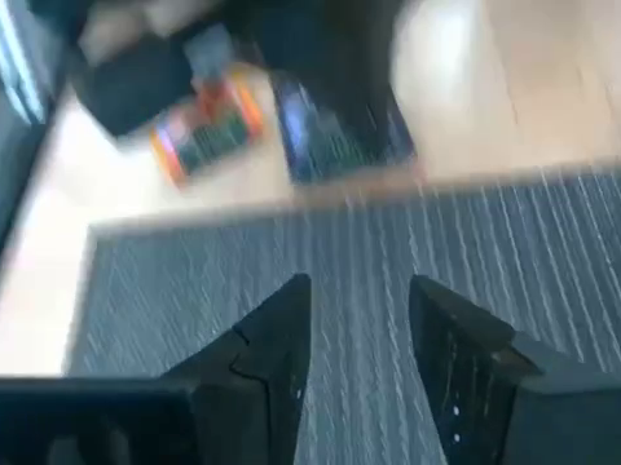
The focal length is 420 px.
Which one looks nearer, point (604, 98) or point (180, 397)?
point (180, 397)

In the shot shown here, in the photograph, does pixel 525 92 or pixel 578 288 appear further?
pixel 525 92

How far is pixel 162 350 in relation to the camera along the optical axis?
0.195 metres

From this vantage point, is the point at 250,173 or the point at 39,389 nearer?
the point at 39,389

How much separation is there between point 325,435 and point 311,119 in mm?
155

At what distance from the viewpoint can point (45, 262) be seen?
232mm

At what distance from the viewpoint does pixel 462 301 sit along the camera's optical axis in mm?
87

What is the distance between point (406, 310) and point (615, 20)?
19.4cm

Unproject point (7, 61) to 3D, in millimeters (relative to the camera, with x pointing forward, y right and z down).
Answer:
(274, -195, -110)

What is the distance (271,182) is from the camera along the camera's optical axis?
0.222 m

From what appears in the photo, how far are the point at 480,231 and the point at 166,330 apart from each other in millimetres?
151

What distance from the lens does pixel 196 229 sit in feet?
0.720

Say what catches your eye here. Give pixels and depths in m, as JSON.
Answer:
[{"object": "dark tea sachet", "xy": [344, 142], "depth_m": 0.219}, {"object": "orange-red tea sachet", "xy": [208, 123], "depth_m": 0.245}]

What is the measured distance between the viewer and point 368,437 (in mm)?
161

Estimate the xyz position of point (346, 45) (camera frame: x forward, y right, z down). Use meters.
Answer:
(0.160, 0.014, -0.071)

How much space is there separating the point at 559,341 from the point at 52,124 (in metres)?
0.312

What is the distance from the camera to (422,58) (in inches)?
9.22

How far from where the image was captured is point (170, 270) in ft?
0.696
